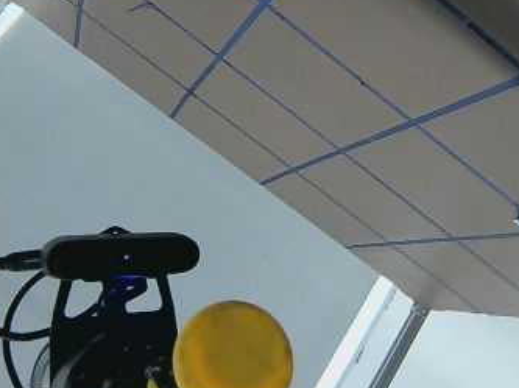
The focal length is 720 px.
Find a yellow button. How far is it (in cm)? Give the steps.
Pixel: (234, 363)
Endpoints: (173, 363), (292, 363)
Apparent size = 292 − 173 = 119 px
Real size ≈ 3.9 cm
Depth = focal length × real size / apparent size = 720 × 3.9 / 119 = 23.6 cm
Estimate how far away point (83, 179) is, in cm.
256.6
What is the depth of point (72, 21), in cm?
136.1
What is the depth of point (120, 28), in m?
1.25
